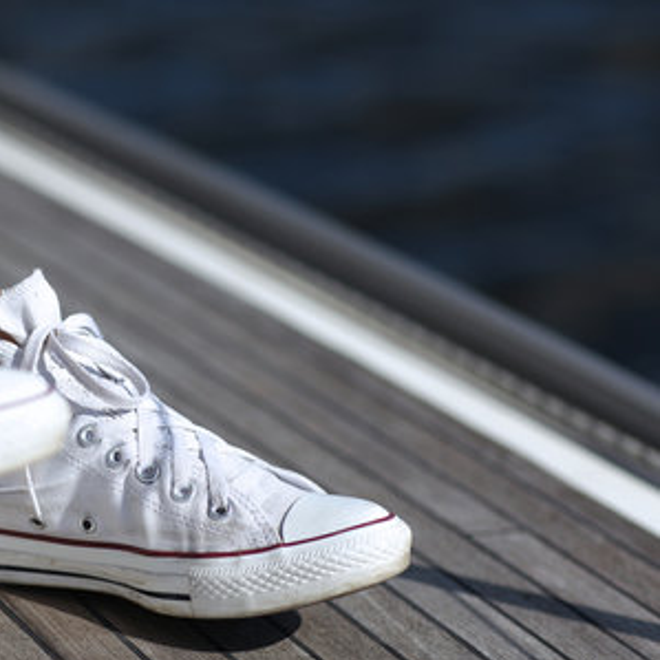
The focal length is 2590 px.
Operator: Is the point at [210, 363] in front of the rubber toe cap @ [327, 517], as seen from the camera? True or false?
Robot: false
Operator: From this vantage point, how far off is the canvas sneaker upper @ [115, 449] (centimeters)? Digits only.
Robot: 137
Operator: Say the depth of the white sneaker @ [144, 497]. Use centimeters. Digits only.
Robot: 136
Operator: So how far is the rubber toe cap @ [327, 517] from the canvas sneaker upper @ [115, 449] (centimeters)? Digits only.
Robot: 12
